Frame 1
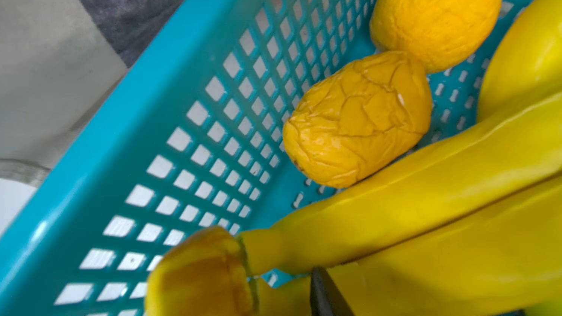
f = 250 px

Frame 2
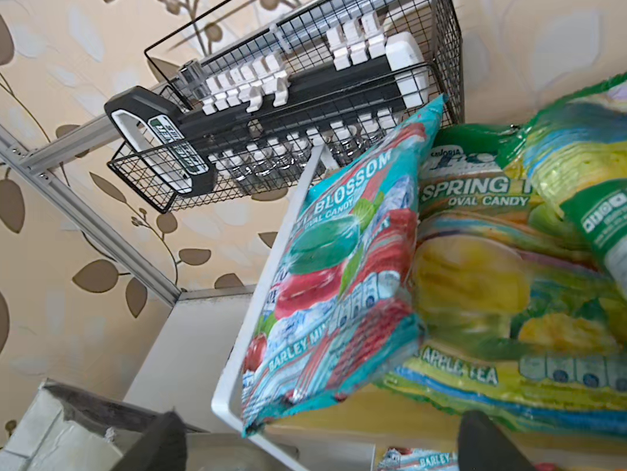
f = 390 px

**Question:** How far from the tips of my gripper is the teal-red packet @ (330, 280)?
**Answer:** around 3.8 in

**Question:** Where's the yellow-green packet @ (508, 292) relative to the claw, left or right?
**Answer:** right

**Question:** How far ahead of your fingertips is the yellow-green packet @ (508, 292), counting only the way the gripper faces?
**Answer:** around 2.6 in

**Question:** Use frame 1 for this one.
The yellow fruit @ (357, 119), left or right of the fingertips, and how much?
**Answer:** right: 1.7 in

